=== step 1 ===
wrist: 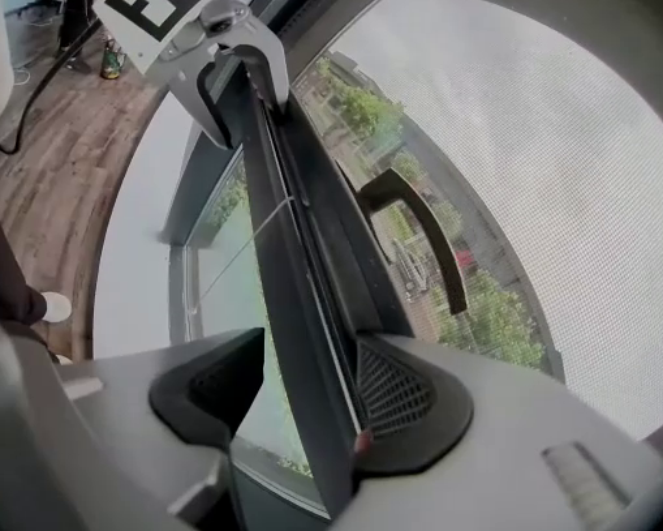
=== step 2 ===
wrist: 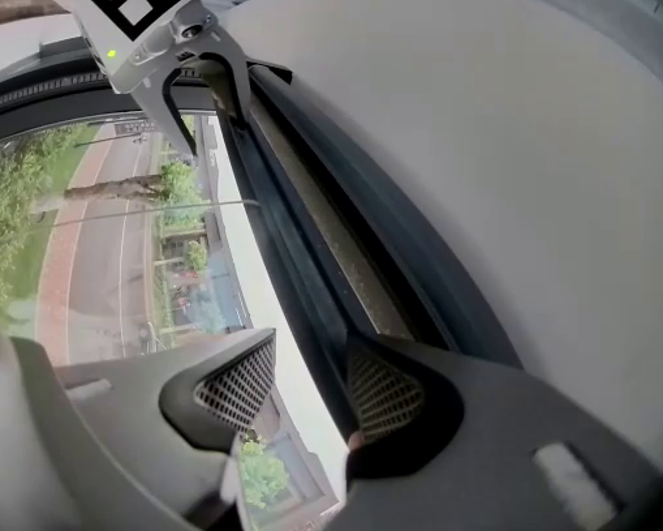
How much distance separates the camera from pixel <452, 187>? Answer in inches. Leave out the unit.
7.4
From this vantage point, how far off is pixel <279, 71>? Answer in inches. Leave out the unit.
11.7
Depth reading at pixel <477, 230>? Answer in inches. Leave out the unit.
7.2
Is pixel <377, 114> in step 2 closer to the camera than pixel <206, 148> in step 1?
Yep
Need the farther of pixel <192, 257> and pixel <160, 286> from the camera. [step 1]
pixel <192, 257>
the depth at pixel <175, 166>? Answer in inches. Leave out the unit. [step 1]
32.7
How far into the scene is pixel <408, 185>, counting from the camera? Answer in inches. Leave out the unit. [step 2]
9.0
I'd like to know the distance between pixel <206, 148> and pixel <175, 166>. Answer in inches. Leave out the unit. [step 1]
29.7
